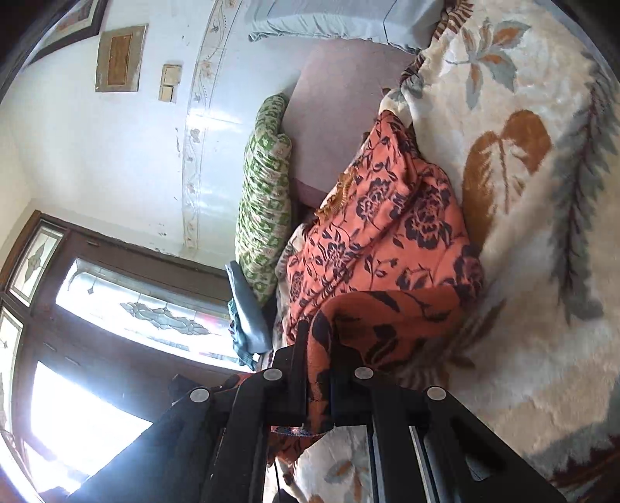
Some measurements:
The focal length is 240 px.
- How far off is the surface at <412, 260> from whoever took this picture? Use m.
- 0.233 meters from the camera.
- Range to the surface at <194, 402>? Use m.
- Roughly 0.060 meters.
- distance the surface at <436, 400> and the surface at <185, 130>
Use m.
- ~1.099 meters
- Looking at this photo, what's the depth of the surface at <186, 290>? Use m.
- It's roughly 1.270 meters from the lens.
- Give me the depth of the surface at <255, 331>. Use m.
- It's about 0.769 meters away.
